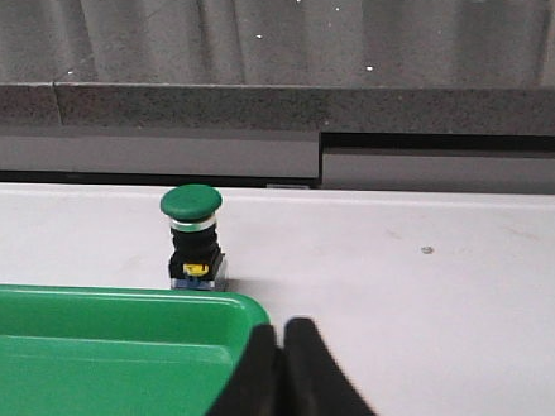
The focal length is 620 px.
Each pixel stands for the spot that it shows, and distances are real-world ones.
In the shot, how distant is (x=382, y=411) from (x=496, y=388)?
66mm

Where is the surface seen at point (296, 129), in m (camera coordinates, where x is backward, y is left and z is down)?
(-0.518, -0.016, -0.065)

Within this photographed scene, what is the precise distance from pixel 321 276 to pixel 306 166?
0.471 feet

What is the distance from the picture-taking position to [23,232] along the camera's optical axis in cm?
50.9

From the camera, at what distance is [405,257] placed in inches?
17.96

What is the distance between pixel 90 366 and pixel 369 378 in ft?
0.533

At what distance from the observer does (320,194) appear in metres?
0.544

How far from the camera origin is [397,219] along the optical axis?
50.4 cm

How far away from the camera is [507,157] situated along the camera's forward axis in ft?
1.730

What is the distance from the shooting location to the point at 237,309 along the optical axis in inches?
14.67

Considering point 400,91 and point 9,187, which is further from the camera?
point 9,187

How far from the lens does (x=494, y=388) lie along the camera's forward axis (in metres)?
0.344

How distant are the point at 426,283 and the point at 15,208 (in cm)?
35.2

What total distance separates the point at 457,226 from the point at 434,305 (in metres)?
0.103

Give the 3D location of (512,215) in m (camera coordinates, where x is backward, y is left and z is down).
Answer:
(-0.502, -0.189, 0.006)

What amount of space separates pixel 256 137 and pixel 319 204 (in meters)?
0.081

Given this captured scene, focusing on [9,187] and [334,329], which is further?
[9,187]

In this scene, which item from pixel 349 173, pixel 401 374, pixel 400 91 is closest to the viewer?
pixel 401 374

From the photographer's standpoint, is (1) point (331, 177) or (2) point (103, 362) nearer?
(2) point (103, 362)

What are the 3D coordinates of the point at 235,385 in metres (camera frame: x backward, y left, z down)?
(-0.090, 0.006, 0.025)

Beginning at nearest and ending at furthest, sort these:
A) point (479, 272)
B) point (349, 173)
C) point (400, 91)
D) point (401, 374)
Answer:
1. point (401, 374)
2. point (479, 272)
3. point (400, 91)
4. point (349, 173)

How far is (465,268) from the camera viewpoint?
1.453 ft

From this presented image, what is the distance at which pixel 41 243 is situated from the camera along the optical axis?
0.492 metres
